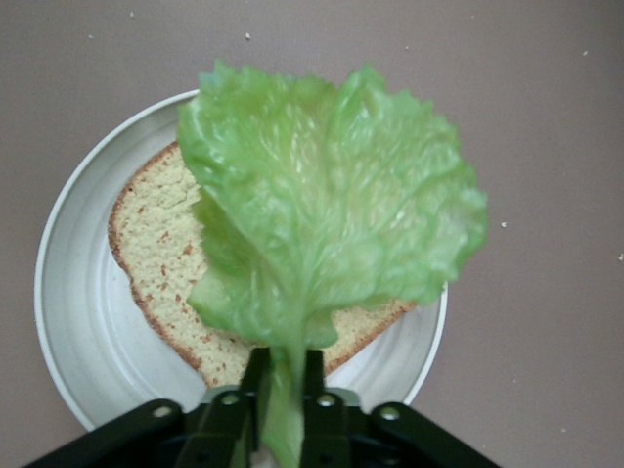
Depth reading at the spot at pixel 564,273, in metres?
Approx. 0.238 m.
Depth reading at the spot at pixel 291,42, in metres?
Approx. 0.233 m.
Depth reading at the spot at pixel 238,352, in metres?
Approx. 0.183 m.
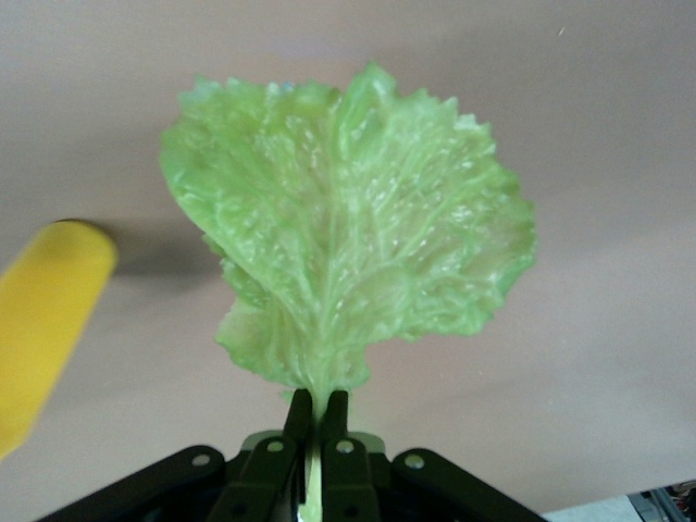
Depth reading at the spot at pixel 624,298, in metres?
Approx. 0.385 m.
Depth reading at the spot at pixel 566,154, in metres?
Approx. 0.289 m.
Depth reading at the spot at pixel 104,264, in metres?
Approx. 0.264 m.
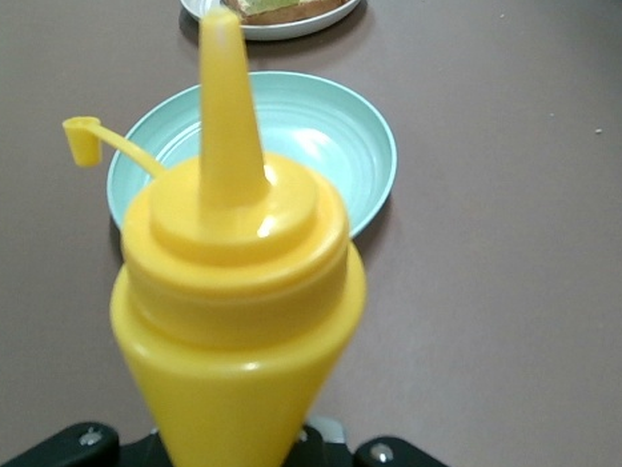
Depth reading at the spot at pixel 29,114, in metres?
Approx. 0.441 m.
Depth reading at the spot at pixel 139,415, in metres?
Approx. 0.272 m.
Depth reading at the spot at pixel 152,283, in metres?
Approx. 0.077 m.
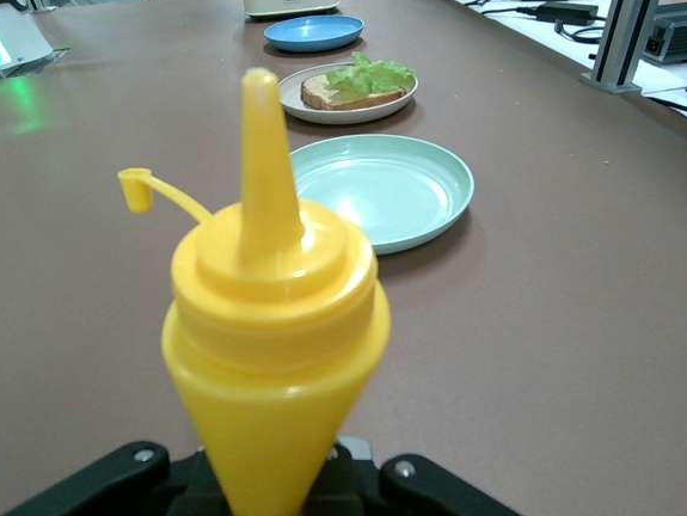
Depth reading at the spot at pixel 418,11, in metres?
Approx. 1.077 m.
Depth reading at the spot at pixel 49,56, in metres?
Approx. 0.964 m.
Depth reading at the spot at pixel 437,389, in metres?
Approx. 0.284 m.
